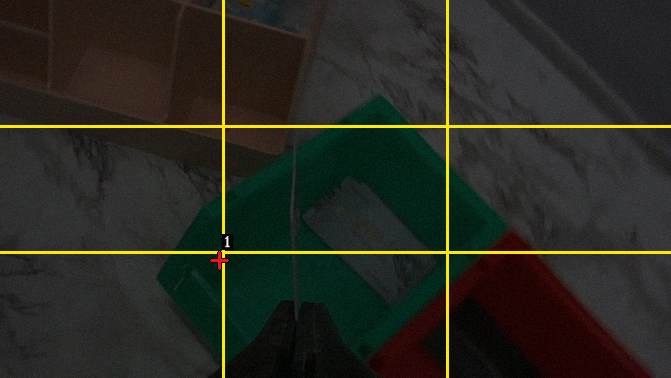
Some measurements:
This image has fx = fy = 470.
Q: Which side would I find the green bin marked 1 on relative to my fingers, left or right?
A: left
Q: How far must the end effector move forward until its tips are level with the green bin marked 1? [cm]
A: approximately 11.5 centimeters
